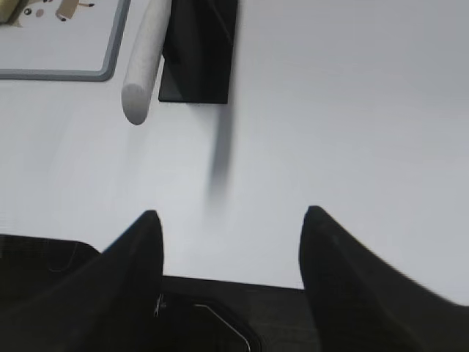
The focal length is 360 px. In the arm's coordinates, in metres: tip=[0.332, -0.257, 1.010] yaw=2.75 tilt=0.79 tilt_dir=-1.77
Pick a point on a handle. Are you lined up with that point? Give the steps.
Handle: at (142, 70)
Spot straight below the gripper: (277, 270)
Error right in the image ≈ -0.074 m
Error up in the image ≈ 0.125 m
Image right, in the arm's axes = (cos(yaw), sin(yaw)) = (cos(2.75), sin(2.75)) = (-0.924, 0.382)
Image up, in the arm's axes = (-sin(yaw), cos(yaw)) = (-0.382, -0.924)
Move = error right · image right + error up · image up = -0.074 · (-0.924, 0.382) + 0.125 · (-0.382, -0.924) = (0.021, -0.144) m
Target = tip + move = (0.332, -0.257) + (0.021, -0.144) = (0.353, -0.401) m
Length of the move = √(0.021² + (-0.144)²) = 0.146 m
Lined up (within 0.02 m)? 0.146 ≥ 0.02, so no
